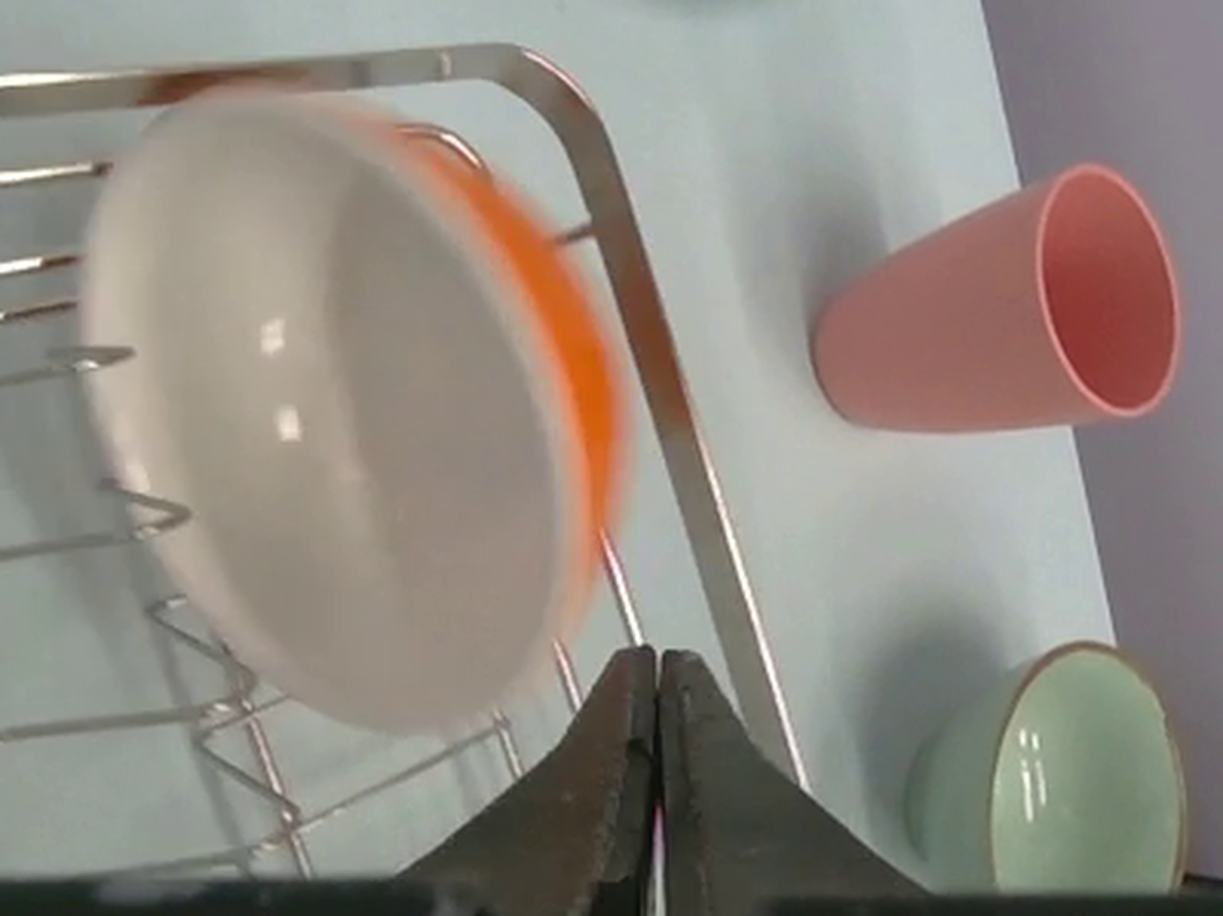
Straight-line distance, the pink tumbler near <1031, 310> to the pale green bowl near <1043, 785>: 19.4 cm.
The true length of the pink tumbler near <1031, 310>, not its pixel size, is 11.7 cm.
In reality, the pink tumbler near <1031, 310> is 7.0 cm wide.
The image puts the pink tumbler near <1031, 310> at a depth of 34.7 cm.
